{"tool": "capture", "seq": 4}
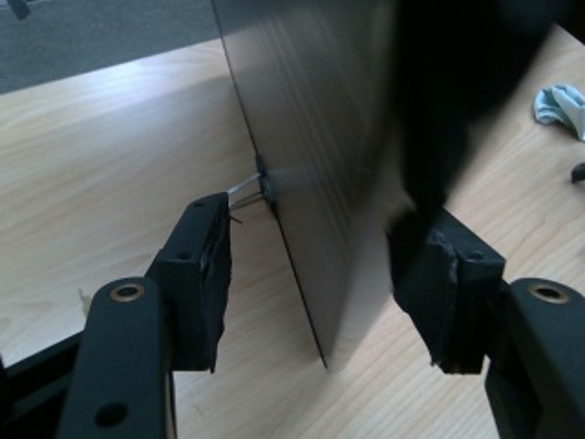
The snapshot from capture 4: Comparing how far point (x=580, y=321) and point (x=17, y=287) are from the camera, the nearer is point (x=580, y=321).
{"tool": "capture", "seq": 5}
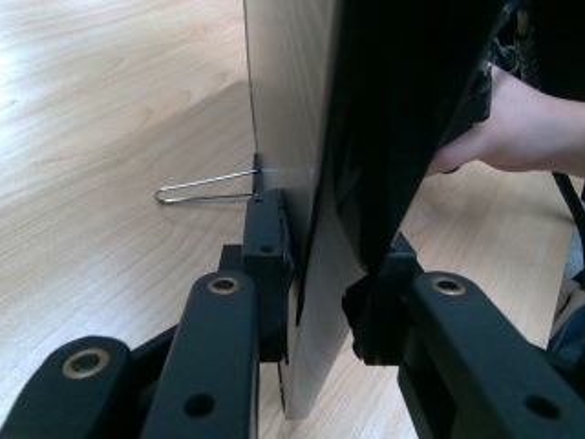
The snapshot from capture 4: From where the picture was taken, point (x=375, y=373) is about 0.285 metres away.
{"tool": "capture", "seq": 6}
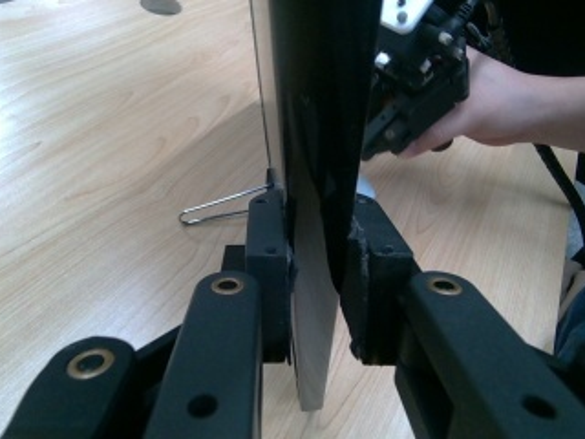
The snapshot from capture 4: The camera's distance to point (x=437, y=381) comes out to 0.294 metres.
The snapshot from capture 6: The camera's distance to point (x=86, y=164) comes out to 0.297 metres.
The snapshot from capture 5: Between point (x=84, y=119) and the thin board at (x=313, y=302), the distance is 0.270 metres.
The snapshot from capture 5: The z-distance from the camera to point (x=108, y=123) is 0.291 metres.
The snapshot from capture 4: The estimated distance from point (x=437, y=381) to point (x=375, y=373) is 0.048 metres.
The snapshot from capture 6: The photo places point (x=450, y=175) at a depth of 0.412 metres.
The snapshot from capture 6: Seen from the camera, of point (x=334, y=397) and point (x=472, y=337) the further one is point (x=334, y=397).
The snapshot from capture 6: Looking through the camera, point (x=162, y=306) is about 0.247 metres away.
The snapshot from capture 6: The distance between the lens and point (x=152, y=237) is 0.275 metres.
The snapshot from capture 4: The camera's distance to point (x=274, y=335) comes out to 0.281 metres.
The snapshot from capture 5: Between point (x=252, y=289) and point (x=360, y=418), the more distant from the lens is point (x=360, y=418).
